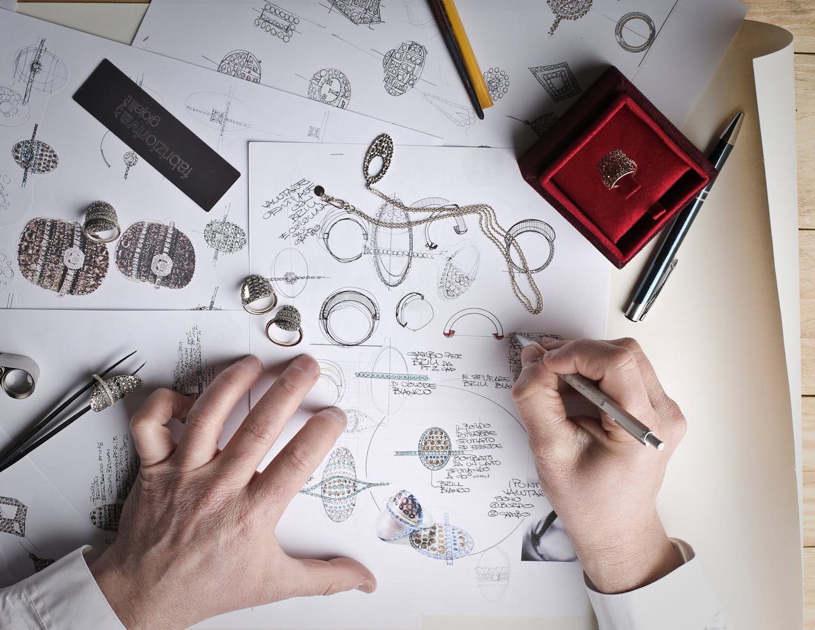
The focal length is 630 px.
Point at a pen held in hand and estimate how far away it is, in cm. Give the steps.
Position in the image: (603, 403)
Endpoints: (517, 333), (662, 449)
Size in the image = √((662 − 517)² + (449 − 333)²) = 186 px
Physical size ≈ 9.3 cm
Depth = focal length × physical size ÷ size in the image = 630 × 9.3 ÷ 186 = 31.5 cm
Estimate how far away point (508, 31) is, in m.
0.37
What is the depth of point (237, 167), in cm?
37.0
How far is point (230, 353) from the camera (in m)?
0.38
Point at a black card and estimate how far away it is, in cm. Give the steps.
Position in the image: (156, 134)
Endpoints: (88, 78), (225, 193)
Size in the image = √((225 − 88)² + (193 − 78)²) = 179 px
Physical size ≈ 10.5 cm
Depth = focal length × physical size ÷ size in the image = 630 × 10.5 ÷ 179 = 37.0 cm
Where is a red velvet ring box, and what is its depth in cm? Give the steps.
Position in the image: (636, 191)
Endpoints: (562, 116), (670, 220)
Size in the image = √((670 − 562)² + (220 − 116)²) = 150 px
Physical size ≈ 8.4 cm
Depth = focal length × physical size ÷ size in the image = 630 × 8.4 ÷ 150 = 35.3 cm
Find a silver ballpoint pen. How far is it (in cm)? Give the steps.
Position in the image: (679, 232)
Endpoints: (631, 320), (742, 111)
Size in the image = √((742 − 631)² + (320 − 111)²) = 237 px
Physical size ≈ 14.0 cm
Depth = focal length × physical size ÷ size in the image = 630 × 14.0 ÷ 237 = 37.2 cm
